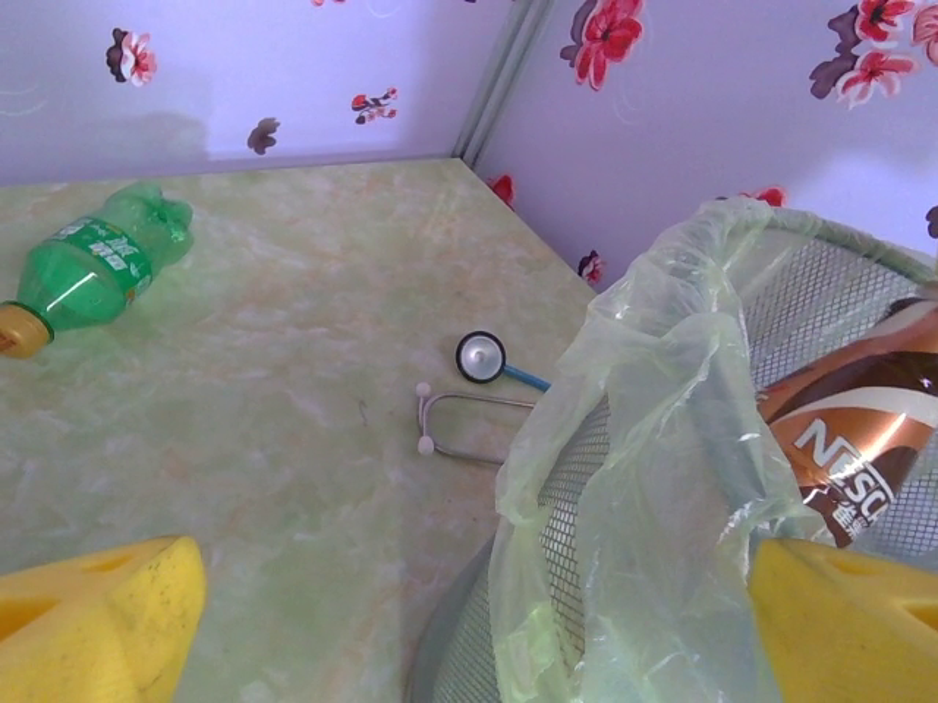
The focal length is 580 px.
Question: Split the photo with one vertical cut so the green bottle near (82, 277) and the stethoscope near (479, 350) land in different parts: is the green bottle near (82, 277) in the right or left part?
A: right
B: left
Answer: B: left

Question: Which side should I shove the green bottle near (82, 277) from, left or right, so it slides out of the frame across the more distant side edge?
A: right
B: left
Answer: B: left

